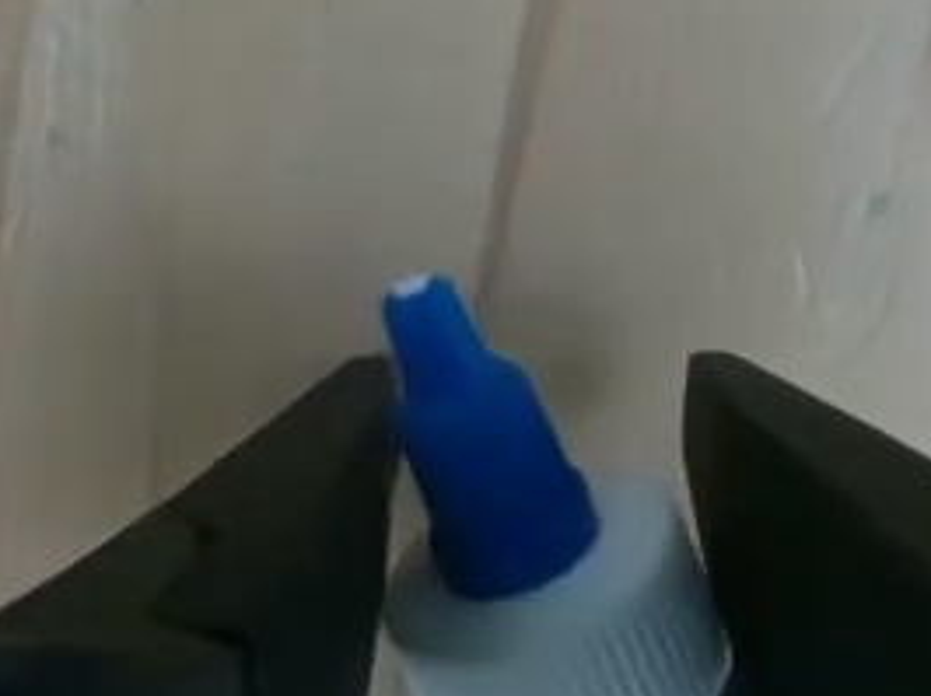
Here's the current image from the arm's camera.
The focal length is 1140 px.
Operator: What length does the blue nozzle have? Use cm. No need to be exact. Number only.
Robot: 3
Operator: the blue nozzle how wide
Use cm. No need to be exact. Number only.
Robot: 1
